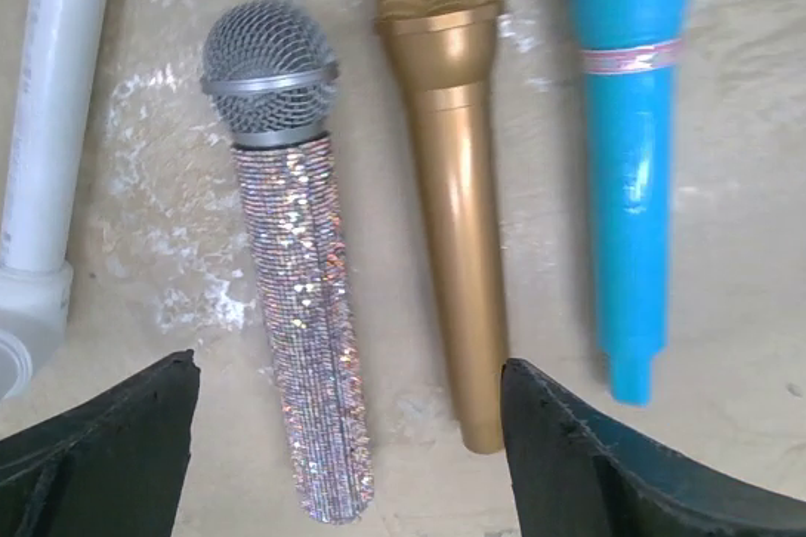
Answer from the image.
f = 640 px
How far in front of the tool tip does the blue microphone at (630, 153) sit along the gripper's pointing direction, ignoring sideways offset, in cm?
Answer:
11.8 centimeters.
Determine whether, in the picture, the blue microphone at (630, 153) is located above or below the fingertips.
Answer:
Above.
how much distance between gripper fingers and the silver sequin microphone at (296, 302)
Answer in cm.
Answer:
11.2 centimeters.
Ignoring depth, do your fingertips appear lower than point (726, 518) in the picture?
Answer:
No.
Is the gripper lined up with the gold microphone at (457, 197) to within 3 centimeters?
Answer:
No.
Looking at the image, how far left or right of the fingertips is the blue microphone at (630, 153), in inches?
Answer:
Right: 4.2 inches.
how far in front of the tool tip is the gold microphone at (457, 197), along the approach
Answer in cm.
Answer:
10.5 centimeters.
